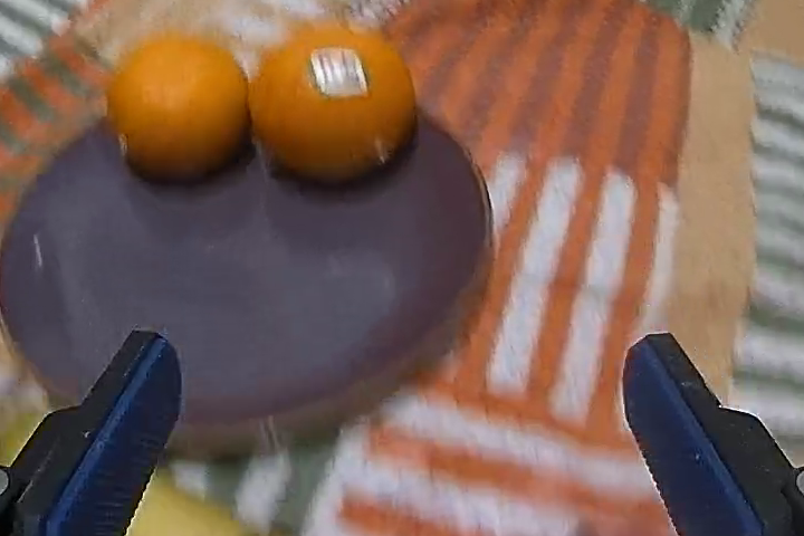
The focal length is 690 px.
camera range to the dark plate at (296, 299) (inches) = 9.6
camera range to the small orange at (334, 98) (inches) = 10.1
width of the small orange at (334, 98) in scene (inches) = 2.5
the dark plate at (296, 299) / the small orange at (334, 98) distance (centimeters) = 7.5
